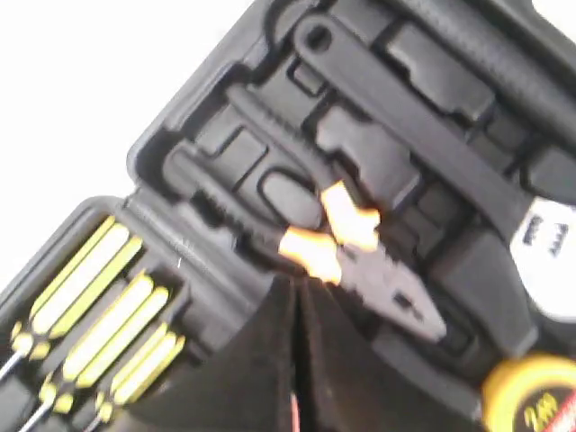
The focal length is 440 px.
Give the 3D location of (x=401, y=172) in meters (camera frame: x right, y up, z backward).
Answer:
(0.052, 0.012, -0.200)

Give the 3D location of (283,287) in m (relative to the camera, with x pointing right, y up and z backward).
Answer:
(-0.001, -0.022, -0.107)

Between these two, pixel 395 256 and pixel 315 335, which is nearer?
pixel 315 335

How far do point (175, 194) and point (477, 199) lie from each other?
0.452 feet

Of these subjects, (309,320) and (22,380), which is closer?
(309,320)

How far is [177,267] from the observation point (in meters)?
0.21

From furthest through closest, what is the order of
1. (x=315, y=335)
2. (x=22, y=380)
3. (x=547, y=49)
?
(x=22, y=380) > (x=547, y=49) > (x=315, y=335)

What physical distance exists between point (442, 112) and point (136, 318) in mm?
171

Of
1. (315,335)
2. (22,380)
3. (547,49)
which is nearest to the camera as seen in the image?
(315,335)

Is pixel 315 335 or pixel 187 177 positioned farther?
pixel 187 177

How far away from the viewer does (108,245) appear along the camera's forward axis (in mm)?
212

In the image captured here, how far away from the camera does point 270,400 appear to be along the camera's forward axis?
0.06 m

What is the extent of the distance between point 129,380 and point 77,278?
5.4 centimetres

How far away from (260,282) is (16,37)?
184mm

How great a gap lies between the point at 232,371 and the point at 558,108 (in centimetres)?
19.5

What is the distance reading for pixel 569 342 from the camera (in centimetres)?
20.3

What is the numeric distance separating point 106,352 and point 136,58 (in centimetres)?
14.8

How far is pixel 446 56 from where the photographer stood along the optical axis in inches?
7.89

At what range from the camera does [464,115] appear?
7.87 inches

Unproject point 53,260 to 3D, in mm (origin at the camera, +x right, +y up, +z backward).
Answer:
(-110, -29, -211)

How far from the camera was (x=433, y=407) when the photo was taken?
0.06 metres

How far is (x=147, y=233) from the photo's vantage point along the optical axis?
0.677ft

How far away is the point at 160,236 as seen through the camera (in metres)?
0.21
